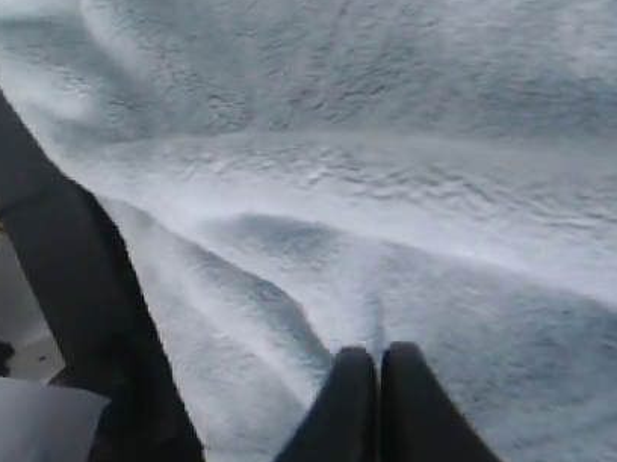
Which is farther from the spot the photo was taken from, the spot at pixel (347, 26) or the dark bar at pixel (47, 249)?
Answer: The dark bar at pixel (47, 249)
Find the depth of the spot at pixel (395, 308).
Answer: 185 mm
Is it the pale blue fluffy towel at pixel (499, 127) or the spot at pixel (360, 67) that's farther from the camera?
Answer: The spot at pixel (360, 67)
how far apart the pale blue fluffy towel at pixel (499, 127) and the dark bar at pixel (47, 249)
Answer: 373 mm
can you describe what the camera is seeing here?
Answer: a soft, fuzzy pale fabric with loose folds fills most of the view. along the left there's a dark strip with something whitish in the lower corner. the dark tips of the gripper poke in at the bottom.
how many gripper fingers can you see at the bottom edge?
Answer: there are two, side by side.
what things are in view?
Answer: fluffy pale blue-grey cloth, dark gripper fingers, a dark strip, a whitish object in the corner
